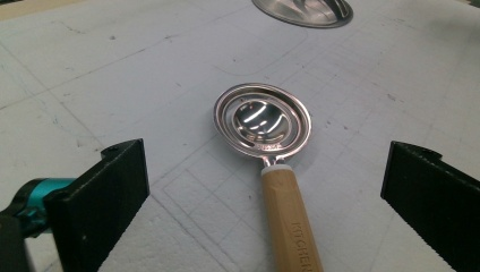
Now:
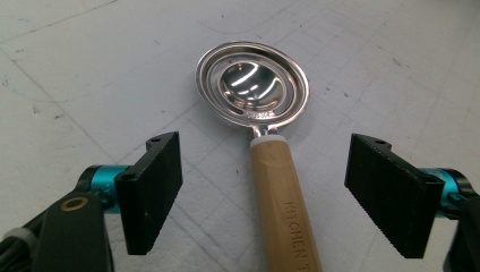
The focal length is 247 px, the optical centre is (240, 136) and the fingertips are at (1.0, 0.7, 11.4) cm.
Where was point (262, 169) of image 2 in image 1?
[271, 194]
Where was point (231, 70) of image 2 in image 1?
[243, 108]
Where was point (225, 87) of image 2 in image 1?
[239, 123]
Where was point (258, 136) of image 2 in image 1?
[268, 166]
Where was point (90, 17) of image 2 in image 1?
[122, 64]
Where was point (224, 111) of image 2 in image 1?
[238, 144]
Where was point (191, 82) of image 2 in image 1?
[209, 118]
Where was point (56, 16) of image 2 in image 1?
[95, 64]
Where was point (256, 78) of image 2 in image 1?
[265, 115]
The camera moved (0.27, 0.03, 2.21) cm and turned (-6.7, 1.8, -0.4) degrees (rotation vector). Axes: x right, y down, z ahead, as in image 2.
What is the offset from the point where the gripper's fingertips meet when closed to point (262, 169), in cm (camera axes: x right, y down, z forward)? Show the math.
In image 1: (271, 194)
Lens distortion: small
Corrected for the turn = (271, 194) rotated by (6.7, -1.8, 0.4) degrees = (262, 164)
Parallax in y = 164 - 169 = -5 px, too small to triangulate
Depth by eye ≈ 12.0 cm
Right of the camera = (x - centre x) * depth / focal length = (262 - 240) * 12.0 / 247 = 1.1 cm
Down from the camera = (y - centre y) * depth / focal length = (169 - 136) * 12.0 / 247 = 1.6 cm
Offset = (right, down, depth) - fingertips = (1.1, 1.6, 12.0) - (1.0, 0.7, 11.4) = (0.1, 0.9, 0.6) cm
Between the fingers? maybe
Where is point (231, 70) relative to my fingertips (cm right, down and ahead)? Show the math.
In image 1: (243, 108)
Lens distortion: small
Corrected for the turn = (243, 108) rotated by (6.7, -1.8, 0.4) degrees = (236, 78)
Parallax in y = 78 - 70 = 8 px, too small to triangulate
Depth by eye ≈ 16.9 cm
Right of the camera = (x - centre x) * depth / focal length = (231 - 240) * 16.9 / 247 = -0.6 cm
Down from the camera = (y - centre y) * depth / focal length = (70 - 136) * 16.9 / 247 = -4.5 cm
Offset = (right, down, depth) - fingertips = (-0.6, -4.5, 16.9) - (1.0, 0.7, 11.4) = (-1.6, -5.2, 5.5) cm
Between the fingers? no
